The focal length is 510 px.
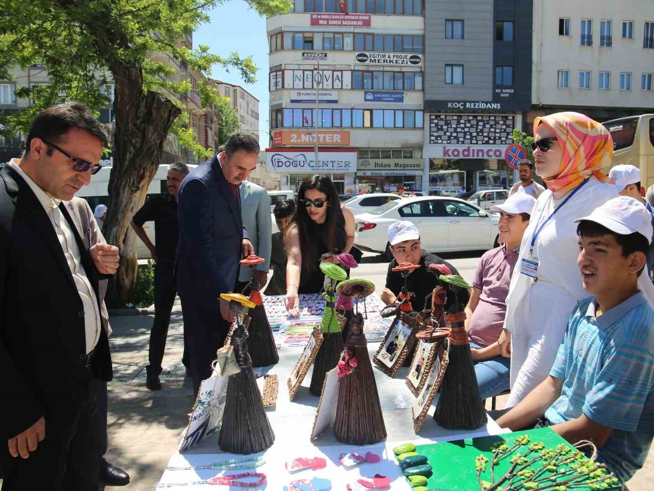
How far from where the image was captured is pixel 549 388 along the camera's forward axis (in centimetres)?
212

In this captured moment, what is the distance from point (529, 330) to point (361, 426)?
119cm

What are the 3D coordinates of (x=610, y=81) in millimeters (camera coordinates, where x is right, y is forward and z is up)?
(21714, 38571, 12530)

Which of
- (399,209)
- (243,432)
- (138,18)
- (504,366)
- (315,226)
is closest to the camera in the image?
(243,432)

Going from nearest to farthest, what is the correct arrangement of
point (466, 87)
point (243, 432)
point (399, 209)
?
point (243, 432)
point (399, 209)
point (466, 87)

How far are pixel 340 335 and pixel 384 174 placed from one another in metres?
37.3

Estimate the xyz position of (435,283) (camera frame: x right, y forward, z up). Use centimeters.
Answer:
(68, 318, -24)

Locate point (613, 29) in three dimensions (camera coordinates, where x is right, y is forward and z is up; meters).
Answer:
(21.85, 38.38, 16.47)

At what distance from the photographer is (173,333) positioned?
21.7 feet

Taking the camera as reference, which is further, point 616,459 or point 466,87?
point 466,87

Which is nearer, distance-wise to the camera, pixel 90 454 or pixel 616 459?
pixel 616 459

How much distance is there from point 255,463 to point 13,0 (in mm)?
6437

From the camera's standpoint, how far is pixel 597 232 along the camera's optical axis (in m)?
1.93

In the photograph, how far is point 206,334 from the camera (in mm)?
2946

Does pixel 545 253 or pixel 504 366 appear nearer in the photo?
pixel 545 253

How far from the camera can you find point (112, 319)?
7113 mm

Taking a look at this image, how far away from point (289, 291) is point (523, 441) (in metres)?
1.87

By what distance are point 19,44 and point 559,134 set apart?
23.9ft

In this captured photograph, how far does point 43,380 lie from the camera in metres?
1.81

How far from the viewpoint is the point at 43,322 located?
1.79m

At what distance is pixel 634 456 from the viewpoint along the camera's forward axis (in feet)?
6.04

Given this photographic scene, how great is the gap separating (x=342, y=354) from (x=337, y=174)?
3649 centimetres

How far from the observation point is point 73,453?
2117 mm
